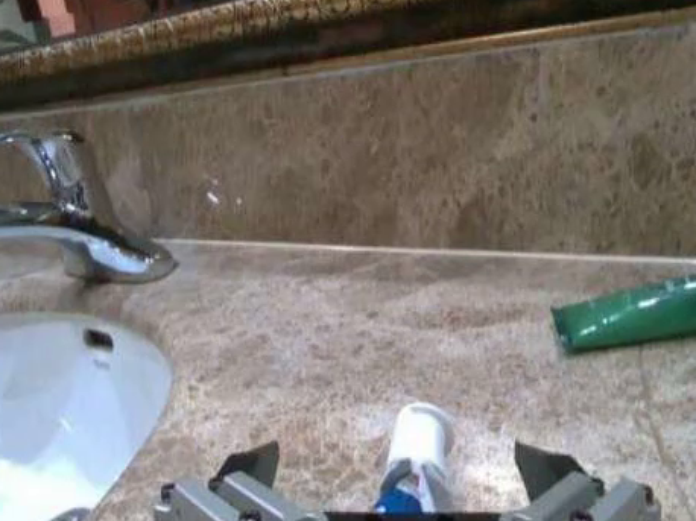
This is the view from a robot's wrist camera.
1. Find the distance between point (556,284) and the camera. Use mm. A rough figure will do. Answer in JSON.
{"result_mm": 357}
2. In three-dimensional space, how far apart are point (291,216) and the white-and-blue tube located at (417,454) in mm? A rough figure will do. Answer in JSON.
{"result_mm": 318}
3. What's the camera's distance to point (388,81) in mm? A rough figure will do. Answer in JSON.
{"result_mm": 416}
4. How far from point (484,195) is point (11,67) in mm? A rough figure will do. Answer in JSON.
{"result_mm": 563}
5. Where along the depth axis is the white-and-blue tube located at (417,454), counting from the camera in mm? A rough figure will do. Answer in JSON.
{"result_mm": 209}
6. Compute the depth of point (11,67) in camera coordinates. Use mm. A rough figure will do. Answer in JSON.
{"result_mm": 608}
